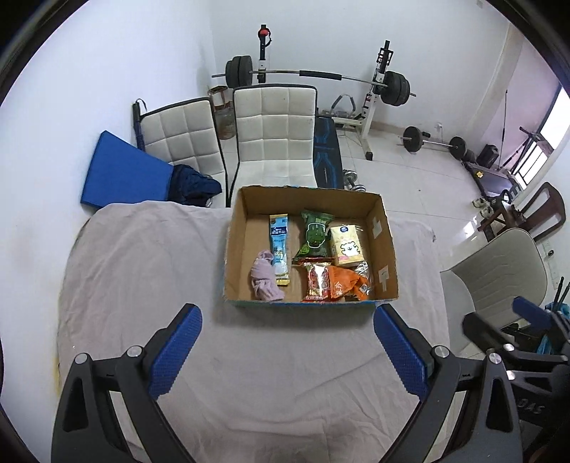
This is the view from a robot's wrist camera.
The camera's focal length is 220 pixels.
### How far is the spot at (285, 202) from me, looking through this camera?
52.0 cm

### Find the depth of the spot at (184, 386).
35.2 cm

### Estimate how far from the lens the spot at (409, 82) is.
146.2 cm

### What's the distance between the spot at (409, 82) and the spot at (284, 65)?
121.8 cm

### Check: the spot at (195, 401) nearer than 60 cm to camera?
yes

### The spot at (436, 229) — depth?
146.1 cm

